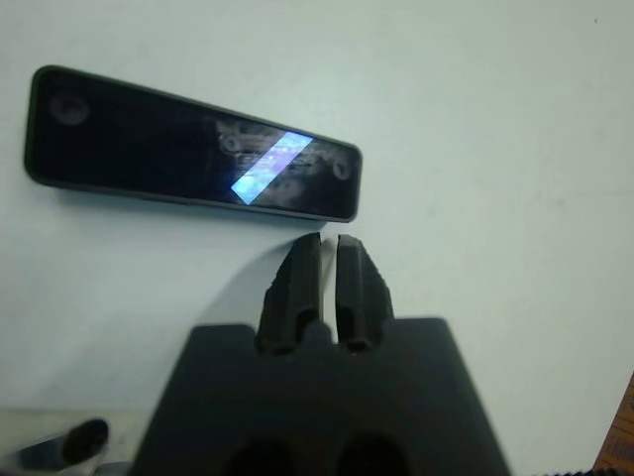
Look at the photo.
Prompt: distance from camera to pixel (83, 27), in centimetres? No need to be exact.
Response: 8 cm

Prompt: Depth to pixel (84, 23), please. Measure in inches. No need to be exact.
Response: 3 in

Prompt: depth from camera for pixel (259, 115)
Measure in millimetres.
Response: 102 mm

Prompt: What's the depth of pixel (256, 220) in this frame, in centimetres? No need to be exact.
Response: 10 cm

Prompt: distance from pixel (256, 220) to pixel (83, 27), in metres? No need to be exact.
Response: 0.07 m

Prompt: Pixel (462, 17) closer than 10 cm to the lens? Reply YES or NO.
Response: NO

